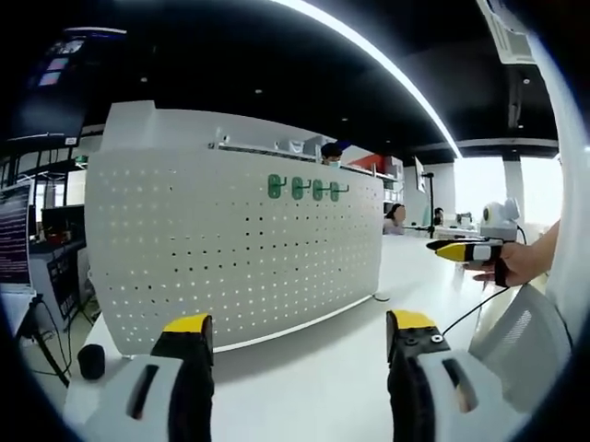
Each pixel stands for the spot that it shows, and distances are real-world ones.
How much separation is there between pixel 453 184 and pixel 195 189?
562.7 cm

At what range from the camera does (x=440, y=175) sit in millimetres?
4121

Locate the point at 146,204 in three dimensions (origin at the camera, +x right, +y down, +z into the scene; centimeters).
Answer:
(-22.9, -3.0, 22.9)

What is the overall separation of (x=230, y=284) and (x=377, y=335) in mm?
330

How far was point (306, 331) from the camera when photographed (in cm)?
40.1

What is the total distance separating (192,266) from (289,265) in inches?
7.32

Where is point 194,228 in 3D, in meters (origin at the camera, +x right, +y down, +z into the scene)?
(-0.163, 0.006, 0.277)

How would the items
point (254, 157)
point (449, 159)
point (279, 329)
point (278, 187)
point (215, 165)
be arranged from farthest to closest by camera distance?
1. point (449, 159)
2. point (279, 329)
3. point (278, 187)
4. point (254, 157)
5. point (215, 165)

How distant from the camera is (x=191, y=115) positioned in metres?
2.21

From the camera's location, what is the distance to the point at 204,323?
86 millimetres

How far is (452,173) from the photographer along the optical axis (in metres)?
3.85

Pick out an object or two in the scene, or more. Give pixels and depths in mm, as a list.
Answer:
- table [322, 368]: 274 mm
- white pegboard [231, 249]: 315 mm

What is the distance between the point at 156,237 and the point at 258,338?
0.28m

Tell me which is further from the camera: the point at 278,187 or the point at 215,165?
the point at 278,187

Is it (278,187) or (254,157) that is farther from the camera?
(278,187)

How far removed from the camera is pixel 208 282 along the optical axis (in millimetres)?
294

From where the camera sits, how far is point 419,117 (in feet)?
9.15

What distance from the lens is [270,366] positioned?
0.909ft
